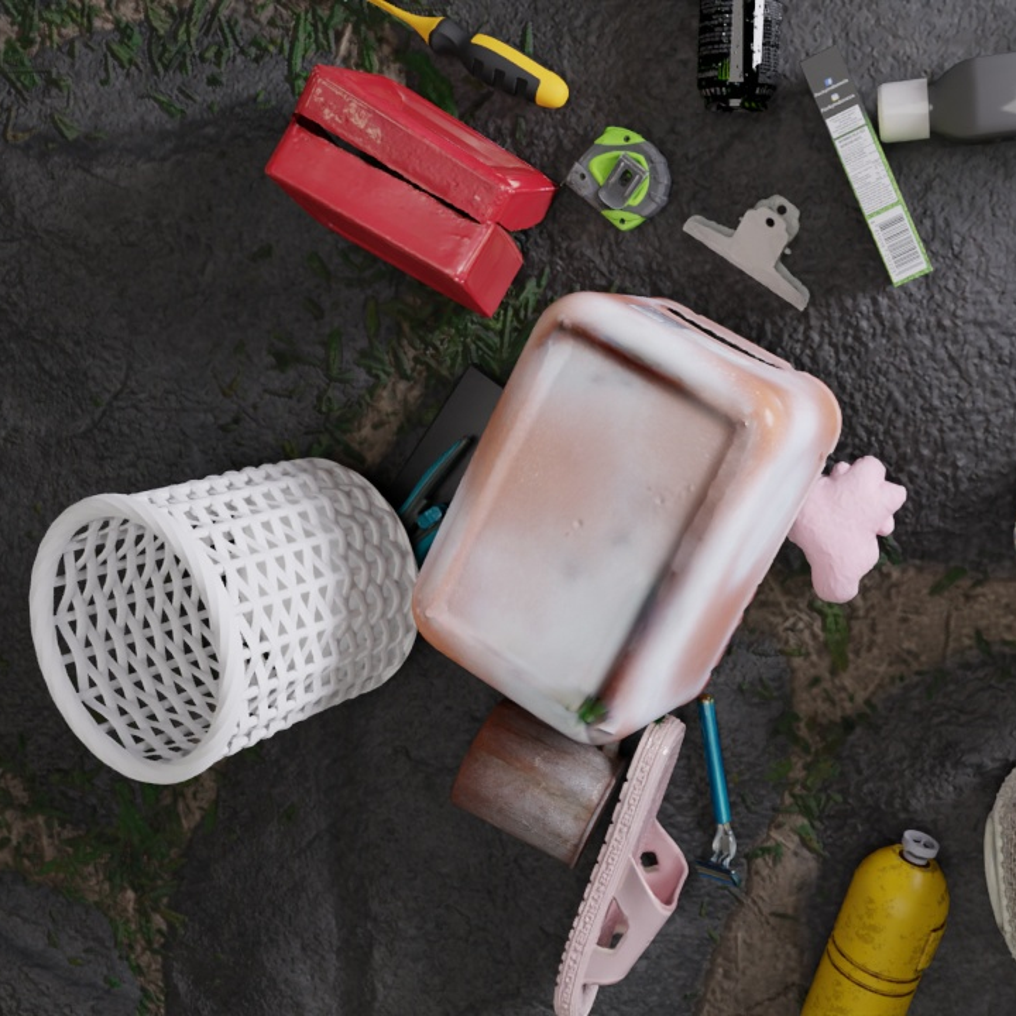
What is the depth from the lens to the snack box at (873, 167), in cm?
82.4
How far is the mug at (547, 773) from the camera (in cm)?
95.0
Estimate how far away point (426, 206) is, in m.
0.807
